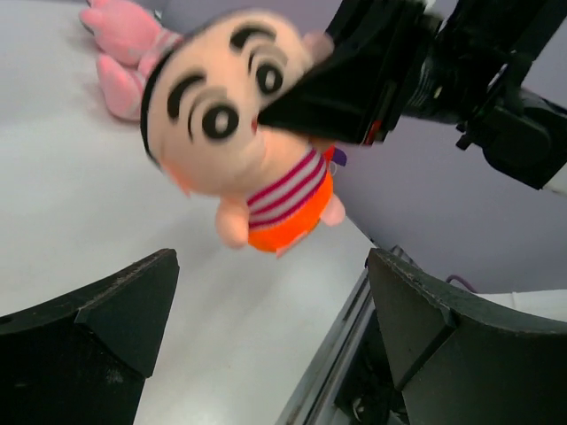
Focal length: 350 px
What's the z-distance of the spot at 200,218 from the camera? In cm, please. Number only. 48.3
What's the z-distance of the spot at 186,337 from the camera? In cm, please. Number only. 37.1
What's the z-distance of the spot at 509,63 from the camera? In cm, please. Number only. 23.8
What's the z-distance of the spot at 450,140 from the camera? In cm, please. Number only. 61.9
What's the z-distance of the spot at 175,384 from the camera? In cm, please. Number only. 33.7
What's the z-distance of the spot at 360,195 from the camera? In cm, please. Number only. 74.3
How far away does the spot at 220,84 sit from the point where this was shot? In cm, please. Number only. 19.2
